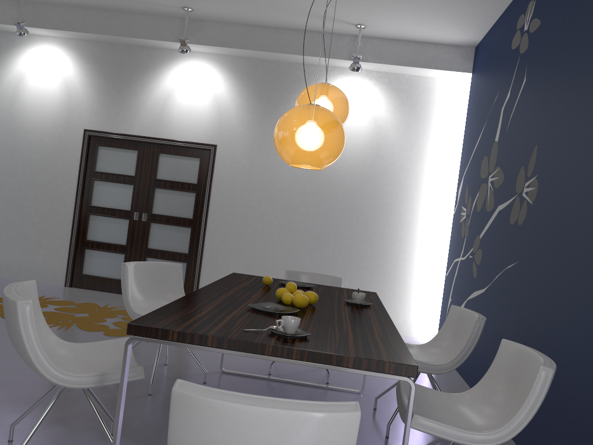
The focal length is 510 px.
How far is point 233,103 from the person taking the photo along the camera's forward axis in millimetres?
6499

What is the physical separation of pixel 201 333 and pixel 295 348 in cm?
37

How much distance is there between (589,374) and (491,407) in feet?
1.84

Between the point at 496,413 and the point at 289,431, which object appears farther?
the point at 496,413

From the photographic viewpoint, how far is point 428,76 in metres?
6.31

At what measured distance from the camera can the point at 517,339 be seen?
353 cm

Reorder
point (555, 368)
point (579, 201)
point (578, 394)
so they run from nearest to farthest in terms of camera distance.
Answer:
point (555, 368) → point (578, 394) → point (579, 201)

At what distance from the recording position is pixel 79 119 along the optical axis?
6.66 meters

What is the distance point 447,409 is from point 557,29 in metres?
2.69

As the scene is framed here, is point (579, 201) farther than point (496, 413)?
Yes

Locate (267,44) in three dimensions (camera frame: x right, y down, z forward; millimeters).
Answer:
(-351, -2130, 6164)

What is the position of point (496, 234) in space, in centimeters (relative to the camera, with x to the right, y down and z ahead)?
(167, 10, 429)

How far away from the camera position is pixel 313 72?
6.42 metres

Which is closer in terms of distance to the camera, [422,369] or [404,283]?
[422,369]

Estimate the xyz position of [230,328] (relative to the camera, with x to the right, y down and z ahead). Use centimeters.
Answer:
(-27, 44, 212)

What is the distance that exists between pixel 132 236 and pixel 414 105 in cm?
392

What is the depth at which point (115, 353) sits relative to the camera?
2.59 m

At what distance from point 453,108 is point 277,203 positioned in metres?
2.46

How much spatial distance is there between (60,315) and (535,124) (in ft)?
15.2

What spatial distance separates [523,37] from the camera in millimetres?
4242

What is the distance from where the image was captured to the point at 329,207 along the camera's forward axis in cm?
640

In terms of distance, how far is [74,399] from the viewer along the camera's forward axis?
3.13m

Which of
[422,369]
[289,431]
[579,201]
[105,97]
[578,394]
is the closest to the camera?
[289,431]
